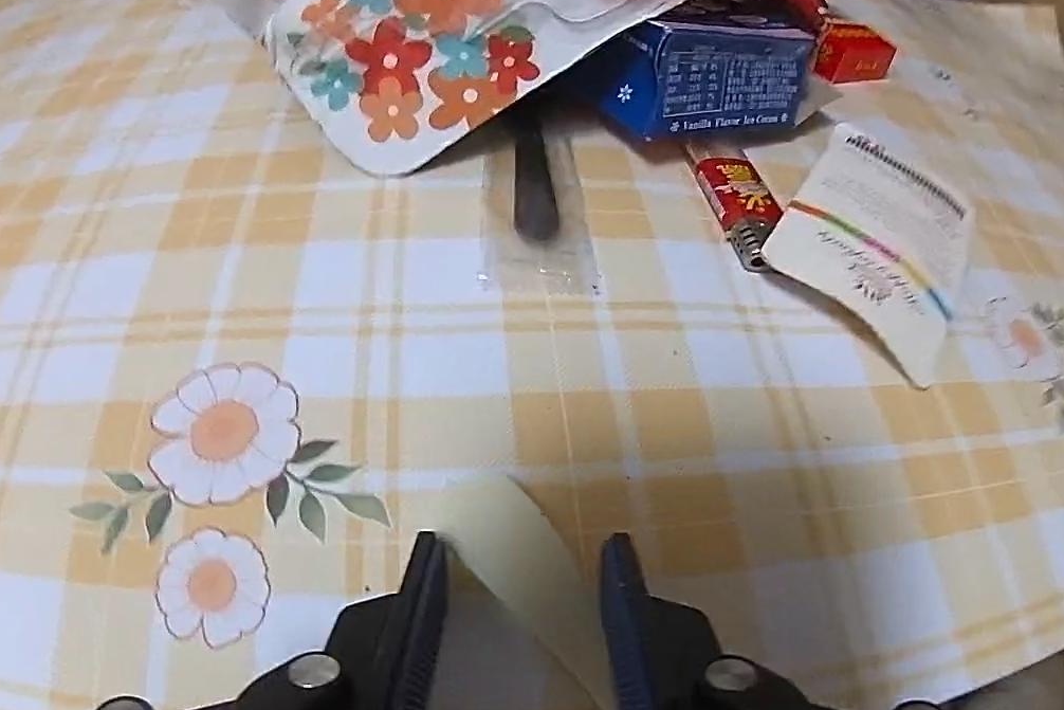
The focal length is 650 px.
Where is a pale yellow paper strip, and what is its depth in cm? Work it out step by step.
Position in the image: (525, 569)
Endpoints: (518, 621), (577, 567)
Size in the image = √((577 − 518)² + (621 − 567)²) = 80 px
True size ≈ 1.7 cm
Distance from the camera = focal length × true size ÷ size in the image = 650 × 1.7 ÷ 80 = 13.8 cm
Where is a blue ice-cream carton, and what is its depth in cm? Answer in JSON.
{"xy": [720, 77], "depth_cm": 19.9}
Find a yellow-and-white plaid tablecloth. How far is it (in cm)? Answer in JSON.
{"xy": [49, 273], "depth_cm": 16.8}
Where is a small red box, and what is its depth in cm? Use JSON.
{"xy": [855, 51], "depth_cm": 27.8}
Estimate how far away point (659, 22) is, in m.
0.177
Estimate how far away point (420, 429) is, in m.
0.149
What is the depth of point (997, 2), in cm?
52.2
